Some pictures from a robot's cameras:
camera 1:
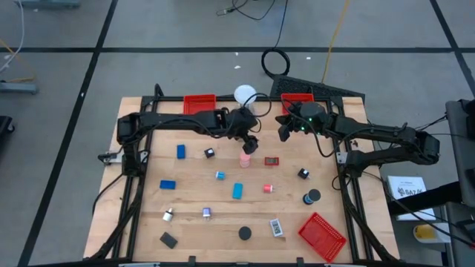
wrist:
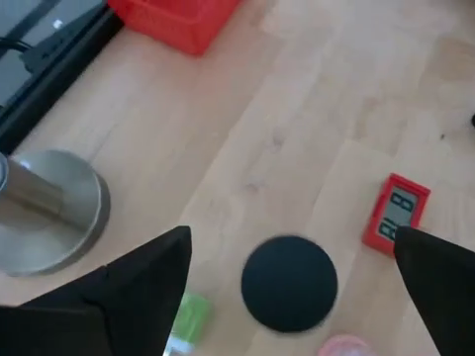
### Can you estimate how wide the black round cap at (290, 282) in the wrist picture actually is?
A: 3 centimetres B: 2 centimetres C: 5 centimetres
C

